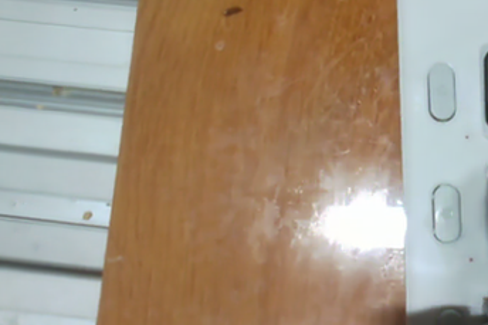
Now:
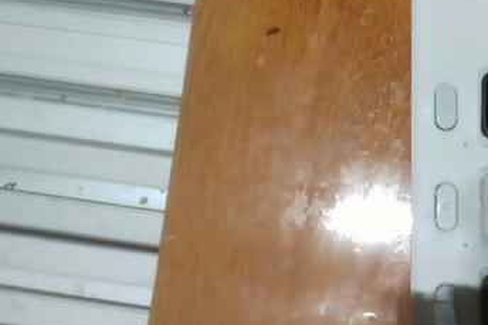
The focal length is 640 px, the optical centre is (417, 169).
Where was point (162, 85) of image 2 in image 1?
[108, 80]
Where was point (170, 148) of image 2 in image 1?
[116, 152]
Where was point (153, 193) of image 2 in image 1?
[99, 207]
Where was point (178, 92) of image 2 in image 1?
[123, 87]
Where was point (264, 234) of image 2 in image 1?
[229, 252]
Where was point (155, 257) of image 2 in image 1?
[99, 283]
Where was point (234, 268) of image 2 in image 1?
[194, 294]
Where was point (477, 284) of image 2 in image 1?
[486, 306]
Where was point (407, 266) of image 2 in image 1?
[400, 285]
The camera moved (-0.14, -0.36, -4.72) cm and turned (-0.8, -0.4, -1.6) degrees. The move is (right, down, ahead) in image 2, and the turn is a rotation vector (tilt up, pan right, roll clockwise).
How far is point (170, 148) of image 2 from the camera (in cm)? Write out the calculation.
In image 1: (116, 152)
Lens distortion: small
With the camera's turn undone = (116, 152) rotated by (0.8, 0.4, 1.6) degrees = (122, 135)
Shift in x = 122 − 170 = -48 px
Pixels from centre = 122 − 417 = -295 px
Depth = (focal length × move right − pixels from centre × move ahead) ÷ shift = (640 × (-0.14) − (-295) × (-4.72)) ÷ (-48) = (-89.6 − 1392.4) ÷ (-48) = -1482 ÷ (-48) = 30.9 cm
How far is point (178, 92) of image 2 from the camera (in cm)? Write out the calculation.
In image 1: (123, 87)
Lens distortion: small
With the camera's turn undone = (123, 87) rotated by (0.8, 0.4, 1.6) degrees = (130, 70)
Shift in x = 130 − 178 = -48 px
Pixels from centre = 130 − 417 = -287 px
Depth = (focal length × move right − pixels from centre × move ahead) ÷ shift = (640 × (-0.14) − (-287) × (-4.72)) ÷ (-48) = (-89.6 − 1354.64) ÷ (-48) = -1444.24 ÷ (-48) = 30.1 cm
